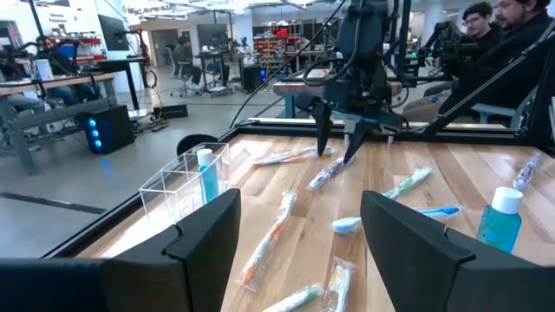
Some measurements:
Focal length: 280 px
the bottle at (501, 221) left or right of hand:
right
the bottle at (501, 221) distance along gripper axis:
0.14 metres
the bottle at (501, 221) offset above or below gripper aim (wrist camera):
0.10 metres down
